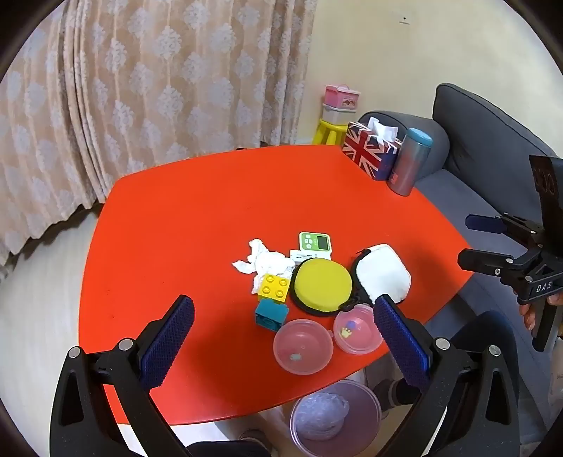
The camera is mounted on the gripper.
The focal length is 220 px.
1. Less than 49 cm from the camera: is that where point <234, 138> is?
No.
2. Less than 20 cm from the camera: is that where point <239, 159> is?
No.
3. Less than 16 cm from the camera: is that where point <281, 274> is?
No.
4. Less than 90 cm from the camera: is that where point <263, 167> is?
Yes.
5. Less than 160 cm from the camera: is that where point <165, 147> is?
Yes.
